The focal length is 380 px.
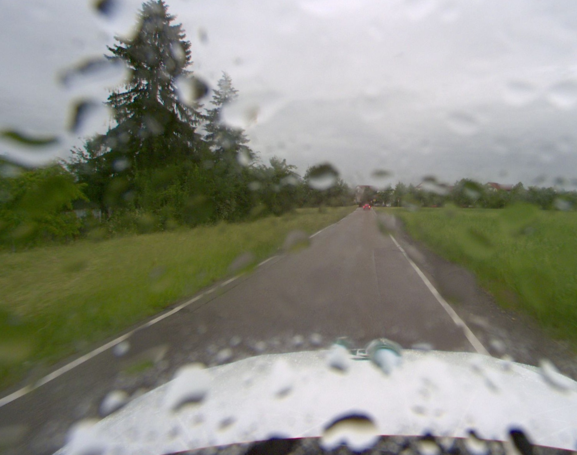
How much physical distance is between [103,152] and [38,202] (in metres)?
14.9

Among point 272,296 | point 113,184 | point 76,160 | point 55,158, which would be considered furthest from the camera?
point 76,160

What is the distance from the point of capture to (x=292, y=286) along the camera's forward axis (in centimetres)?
750

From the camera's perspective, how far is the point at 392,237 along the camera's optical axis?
60.2 ft

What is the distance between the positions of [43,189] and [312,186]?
45139mm

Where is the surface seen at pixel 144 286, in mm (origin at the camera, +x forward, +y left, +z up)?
(7288, 2420, -995)

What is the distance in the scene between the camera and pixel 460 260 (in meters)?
9.23

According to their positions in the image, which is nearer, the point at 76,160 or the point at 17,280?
the point at 17,280

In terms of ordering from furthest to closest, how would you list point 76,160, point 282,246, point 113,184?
point 76,160 → point 113,184 → point 282,246

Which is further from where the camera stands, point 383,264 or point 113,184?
point 113,184

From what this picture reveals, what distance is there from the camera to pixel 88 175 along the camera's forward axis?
101ft

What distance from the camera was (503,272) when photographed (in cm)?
681

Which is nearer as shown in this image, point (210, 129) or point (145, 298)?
point (145, 298)

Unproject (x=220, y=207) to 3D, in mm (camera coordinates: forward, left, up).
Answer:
(32538, 5239, 1694)

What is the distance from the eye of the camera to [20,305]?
19.6 ft

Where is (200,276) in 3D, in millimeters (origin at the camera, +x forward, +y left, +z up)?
(8710, 1805, -1026)

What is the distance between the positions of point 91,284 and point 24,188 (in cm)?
1283

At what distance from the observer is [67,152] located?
3233 centimetres

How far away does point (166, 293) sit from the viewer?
7508mm

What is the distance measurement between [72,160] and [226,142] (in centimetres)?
1202

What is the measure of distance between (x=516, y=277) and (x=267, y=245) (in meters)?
9.47

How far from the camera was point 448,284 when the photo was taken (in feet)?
23.8

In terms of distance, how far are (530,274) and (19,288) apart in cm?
845
